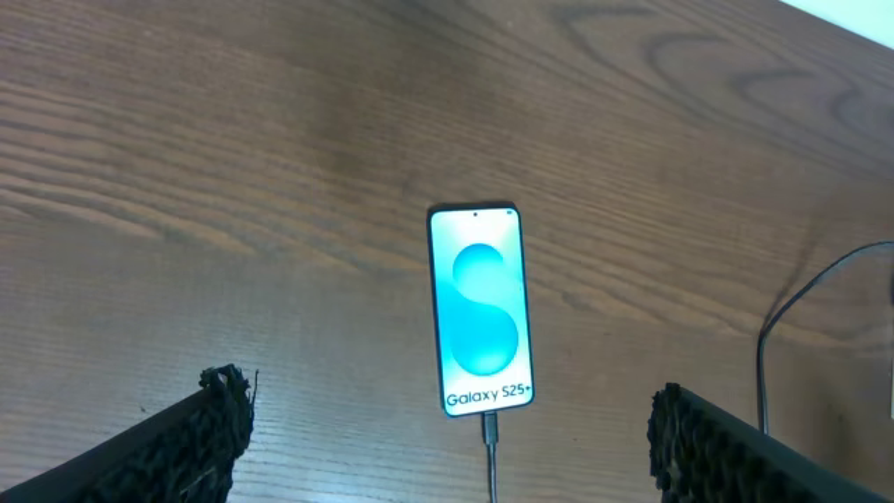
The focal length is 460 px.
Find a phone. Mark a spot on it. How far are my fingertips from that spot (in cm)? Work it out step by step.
Where the fingertips would meet: pixel (446, 412), depth ≈ 9.5 cm
Phone: pixel (477, 253), depth ≈ 35.5 cm
Ahead = object depth - fingertip depth = 35.5 - 9.5 = 26.0 cm
Right of the fingertips ≈ 2.1 cm
Down from the fingertips ≈ -3.3 cm
Distance = sqrt(ahead^2 + right^2 + down^2) = sqrt(26.0^2 + 2.1^2 + (-3.3)^2) = 26.3 cm
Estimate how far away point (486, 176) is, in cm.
37.0
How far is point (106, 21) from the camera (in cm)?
30.0
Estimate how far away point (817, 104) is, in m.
0.479
